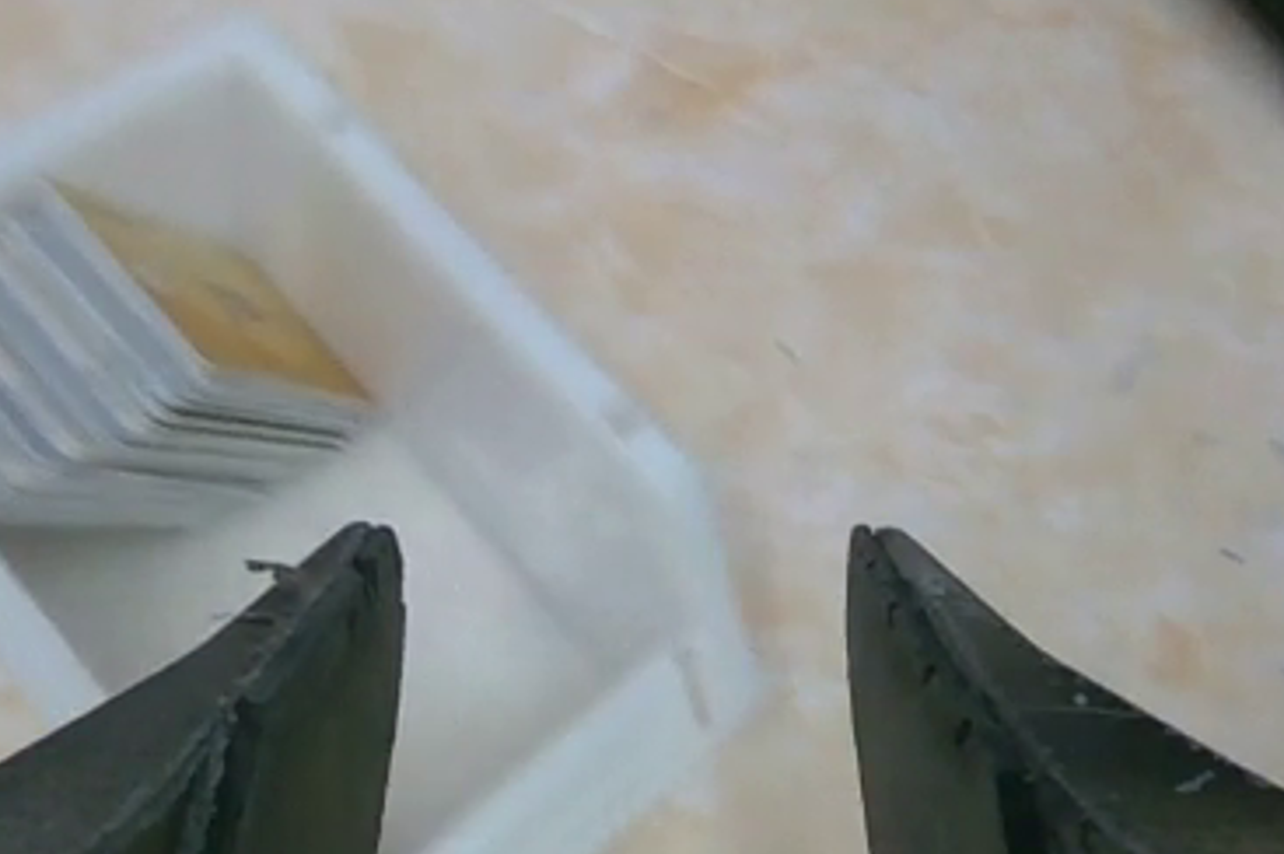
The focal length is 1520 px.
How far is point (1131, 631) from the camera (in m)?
0.388
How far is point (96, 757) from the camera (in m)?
0.090
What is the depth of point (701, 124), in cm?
43.8
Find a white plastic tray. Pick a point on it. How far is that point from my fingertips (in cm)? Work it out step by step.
Where the fingertips would meet: at (619, 568), depth: about 14.9 cm
White plastic tray: at (579, 757), depth: about 29.6 cm
Forward = object depth - fingertip depth = 29.6 - 14.9 = 14.7 cm
Right of the fingertips: about -0.8 cm
Down from the fingertips: about 5.6 cm
Straight-line distance = sqrt(forward^2 + right^2 + down^2) = sqrt(14.7^2 + (-0.8)^2 + 5.6^2) = 15.8 cm
